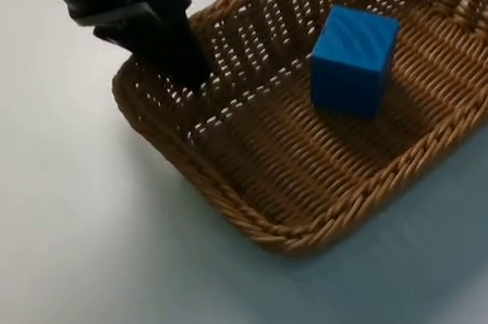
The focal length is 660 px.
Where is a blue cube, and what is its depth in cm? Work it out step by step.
Position in the image: (354, 46)
Opposite edges: (338, 112), (362, 11)
Span in the image = sqrt((362 - 338)^2 + (112 - 11)^2) = 104 px
Real span ≈ 7.2 cm
Distance from the camera = focal length * real span / span in the image = 660 * 7.2 / 104 = 45.7 cm
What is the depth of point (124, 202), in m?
0.480
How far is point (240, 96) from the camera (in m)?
0.519
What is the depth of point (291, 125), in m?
0.504
